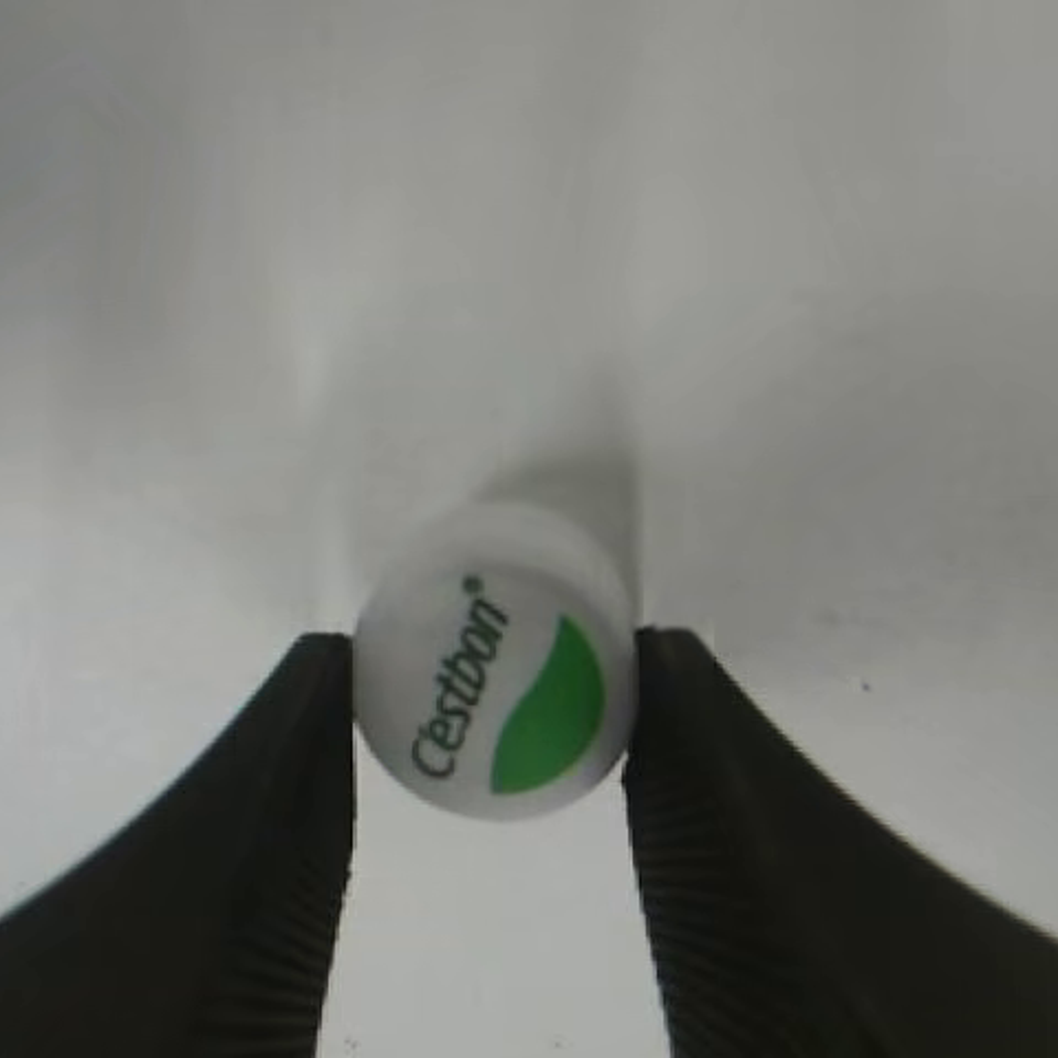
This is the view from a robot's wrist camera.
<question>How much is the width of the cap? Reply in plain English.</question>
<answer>The width across the cap works out to 3.0 cm.</answer>
